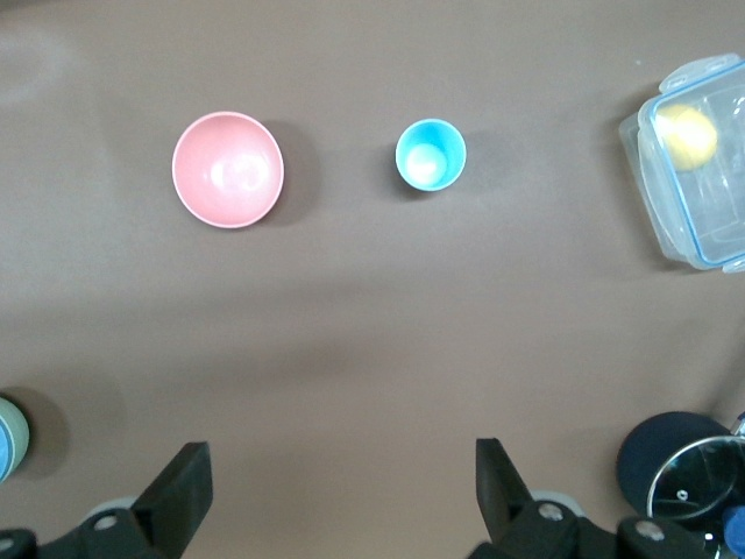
depth reading for the blue bowl at pixel 431,150 (m) = 0.556
estimated width of the blue bowl at pixel 431,150 (m) = 0.082
